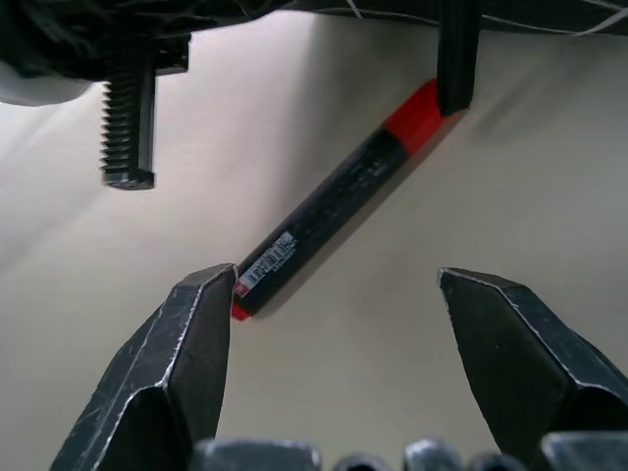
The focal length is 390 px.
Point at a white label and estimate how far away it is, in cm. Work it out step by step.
Location: (278, 254)
Endpoints: (237, 293), (294, 237)
Size in the image = sqrt((294 - 237)**2 + (293 - 237)**2) = 80 px
Physical size ~ 3.1 cm
Distance = focal length * physical size / size in the image = 390 * 3.1 / 80 = 15.1 cm
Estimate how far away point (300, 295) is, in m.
0.150
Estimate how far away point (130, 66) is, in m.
0.112
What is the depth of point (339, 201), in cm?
15.0
